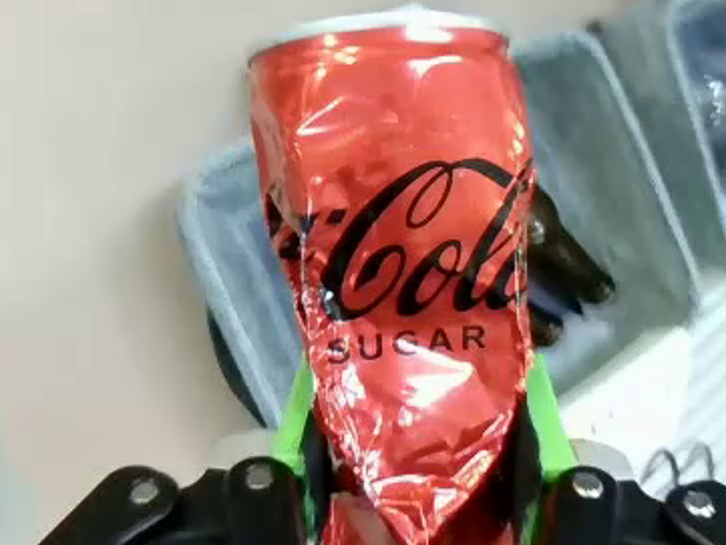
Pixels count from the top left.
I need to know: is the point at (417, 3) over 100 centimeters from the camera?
no
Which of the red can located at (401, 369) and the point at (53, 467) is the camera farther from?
point at (53, 467)
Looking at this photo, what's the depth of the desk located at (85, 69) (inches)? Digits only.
16.1
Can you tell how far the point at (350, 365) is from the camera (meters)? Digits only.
0.124
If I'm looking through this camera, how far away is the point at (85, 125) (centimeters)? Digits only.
41.0
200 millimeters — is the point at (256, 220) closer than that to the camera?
no
